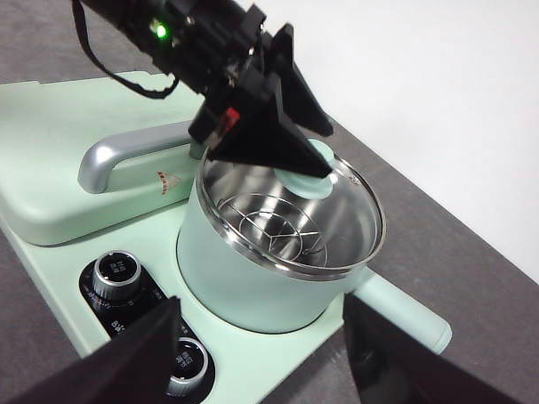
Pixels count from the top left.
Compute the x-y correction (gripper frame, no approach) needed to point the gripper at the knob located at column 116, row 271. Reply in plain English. The sideways and vertical offset from the gripper's axis to the knob located at column 116, row 271 is 0.107 meters left and 0.075 meters down.
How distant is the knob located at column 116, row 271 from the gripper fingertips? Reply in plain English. From the end effector fingertips to the knob located at column 116, row 271 it is 0.203 meters.
